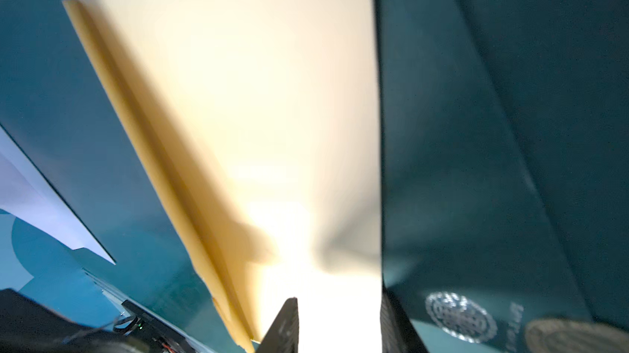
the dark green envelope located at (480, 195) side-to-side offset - Right by 3.4 centimeters.
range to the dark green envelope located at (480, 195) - 6.0 centimeters.
